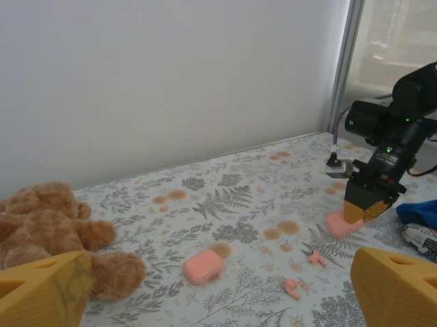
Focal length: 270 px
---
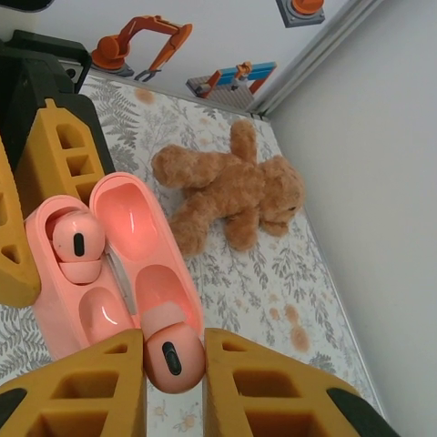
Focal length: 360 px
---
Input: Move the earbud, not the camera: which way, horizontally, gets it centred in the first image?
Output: left
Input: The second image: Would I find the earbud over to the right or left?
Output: left
